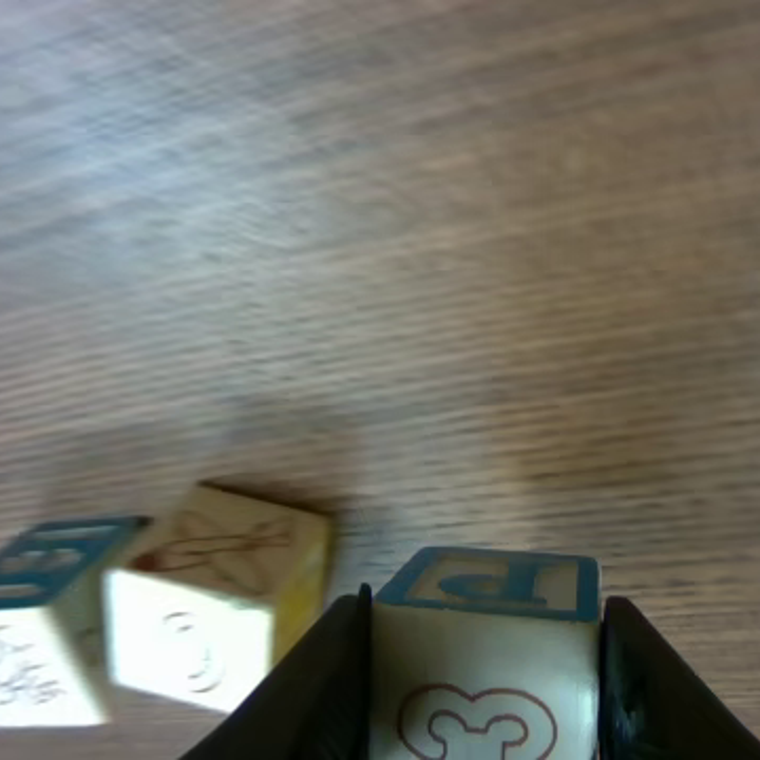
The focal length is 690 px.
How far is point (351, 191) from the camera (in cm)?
11.8
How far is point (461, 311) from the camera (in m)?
0.124
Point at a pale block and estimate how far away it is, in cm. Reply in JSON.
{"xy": [218, 577], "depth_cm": 12.4}
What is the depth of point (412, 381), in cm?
13.1
